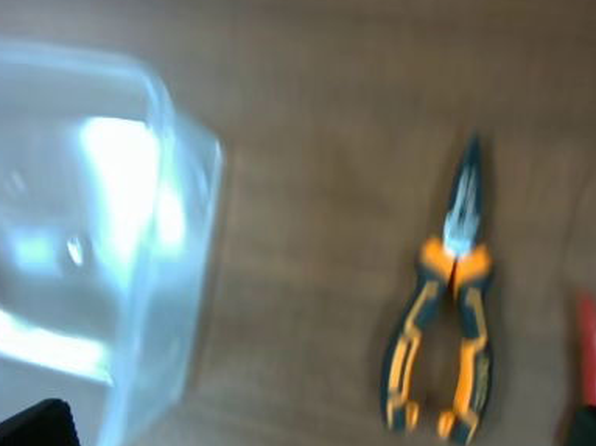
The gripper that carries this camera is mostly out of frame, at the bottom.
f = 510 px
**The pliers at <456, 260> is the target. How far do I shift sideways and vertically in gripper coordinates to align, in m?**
right: 0.075 m, down: 0.057 m

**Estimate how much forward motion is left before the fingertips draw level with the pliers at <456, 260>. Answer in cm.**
18.4 cm

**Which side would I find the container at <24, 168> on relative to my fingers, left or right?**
left

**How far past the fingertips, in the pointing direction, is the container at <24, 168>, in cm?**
26.1 cm

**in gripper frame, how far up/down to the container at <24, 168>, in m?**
down: 0.026 m

